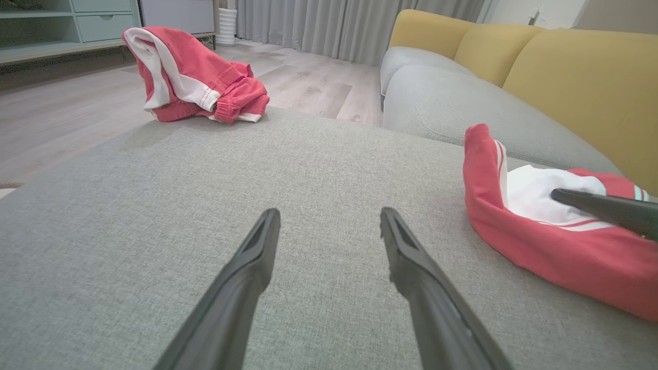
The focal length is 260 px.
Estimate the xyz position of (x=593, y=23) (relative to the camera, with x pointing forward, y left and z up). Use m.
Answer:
(1.257, -1.360, 0.836)

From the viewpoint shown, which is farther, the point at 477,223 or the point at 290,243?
the point at 477,223

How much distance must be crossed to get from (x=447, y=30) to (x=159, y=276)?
2.91m

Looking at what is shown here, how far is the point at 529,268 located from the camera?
0.640 feet

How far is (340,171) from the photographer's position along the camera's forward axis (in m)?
0.28

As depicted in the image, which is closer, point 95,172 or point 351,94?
point 95,172

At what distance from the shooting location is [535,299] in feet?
0.59

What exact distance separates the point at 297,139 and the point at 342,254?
0.630 ft

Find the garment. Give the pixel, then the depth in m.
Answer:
[544,247], 0.182 m

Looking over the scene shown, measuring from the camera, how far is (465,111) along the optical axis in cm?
69.8

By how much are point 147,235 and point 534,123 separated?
35.87 inches

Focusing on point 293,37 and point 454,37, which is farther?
point 293,37

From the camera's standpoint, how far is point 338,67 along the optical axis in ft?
9.55

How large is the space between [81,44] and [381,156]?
1.96m

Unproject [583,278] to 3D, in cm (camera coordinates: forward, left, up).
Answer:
(17.3, -18.2, -6.7)

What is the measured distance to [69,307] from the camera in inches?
5.51

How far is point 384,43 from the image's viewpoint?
331.2cm

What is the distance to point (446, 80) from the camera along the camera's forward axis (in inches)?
41.79
